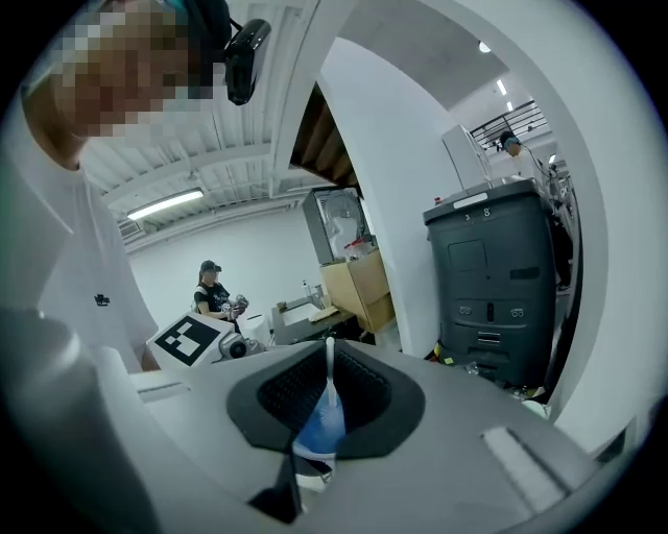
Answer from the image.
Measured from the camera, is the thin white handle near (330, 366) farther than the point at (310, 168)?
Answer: No
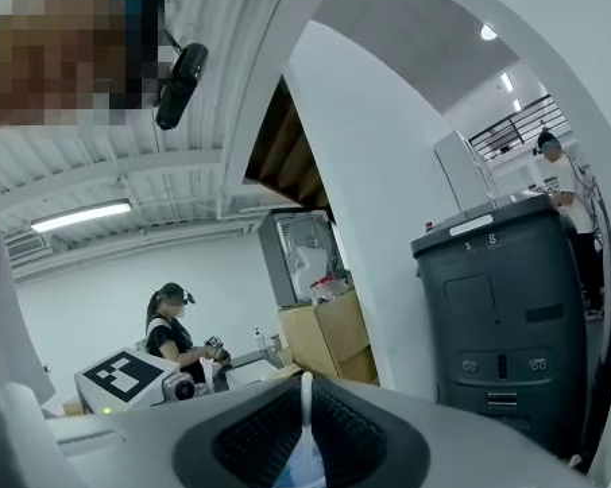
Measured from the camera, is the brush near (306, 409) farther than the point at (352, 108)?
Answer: No
